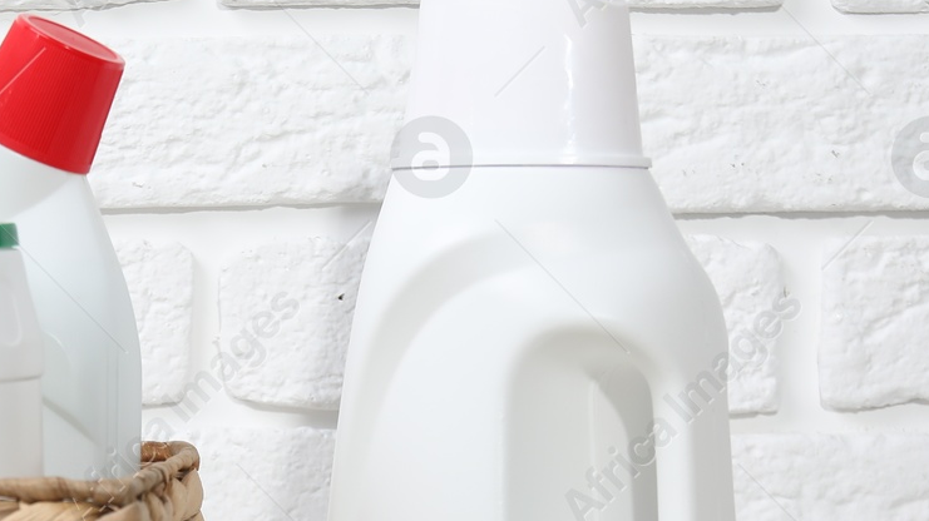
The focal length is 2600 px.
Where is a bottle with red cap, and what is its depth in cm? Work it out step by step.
Position in the image: (57, 232)
Endpoints: (16, 20), (100, 476)
Apparent size = √((100 - 16)² + (476 - 20)²) = 464 px
Physical size ≈ 15.7 cm
Distance = focal length × physical size / apparent size = 2600 × 15.7 / 464 = 88.0 cm
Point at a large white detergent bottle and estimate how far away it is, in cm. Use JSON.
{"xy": [539, 496], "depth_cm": 86.5}
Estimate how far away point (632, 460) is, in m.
0.870
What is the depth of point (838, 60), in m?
1.057
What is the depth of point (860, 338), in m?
1.058
